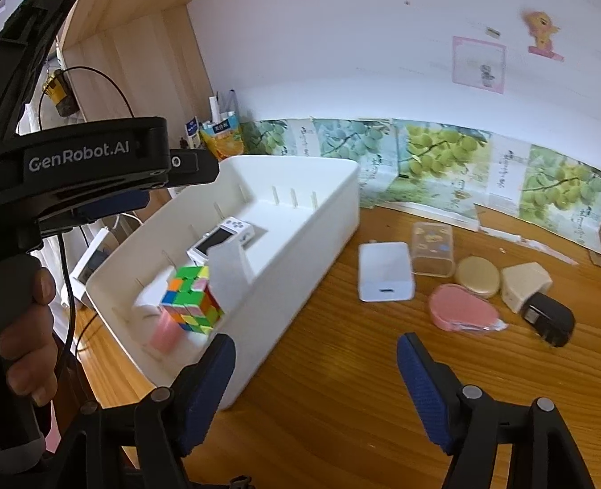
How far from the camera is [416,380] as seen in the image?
3.42 inches

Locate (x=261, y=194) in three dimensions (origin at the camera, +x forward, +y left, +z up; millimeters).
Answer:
(461, 66, 85)

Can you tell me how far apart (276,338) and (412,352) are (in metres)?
0.18

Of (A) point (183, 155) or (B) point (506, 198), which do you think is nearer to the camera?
(A) point (183, 155)

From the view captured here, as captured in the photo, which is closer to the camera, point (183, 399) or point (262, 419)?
point (183, 399)

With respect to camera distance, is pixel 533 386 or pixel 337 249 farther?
pixel 337 249

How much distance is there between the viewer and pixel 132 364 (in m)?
0.27

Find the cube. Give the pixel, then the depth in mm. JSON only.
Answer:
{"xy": [191, 298], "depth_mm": 256}

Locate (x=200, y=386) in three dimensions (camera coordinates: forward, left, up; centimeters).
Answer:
(7.9, 3.4, -4.6)

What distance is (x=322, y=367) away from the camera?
23.0 centimetres

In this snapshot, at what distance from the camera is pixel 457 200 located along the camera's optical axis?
35.8 cm

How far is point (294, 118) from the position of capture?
0.49m

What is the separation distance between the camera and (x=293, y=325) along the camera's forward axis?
0.890 feet

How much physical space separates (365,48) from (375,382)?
1.407 ft

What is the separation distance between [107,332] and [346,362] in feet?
1.15

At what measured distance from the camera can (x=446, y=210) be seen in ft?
1.14

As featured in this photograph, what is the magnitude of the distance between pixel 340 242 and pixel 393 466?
0.24 metres

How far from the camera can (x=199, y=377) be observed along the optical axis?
83mm
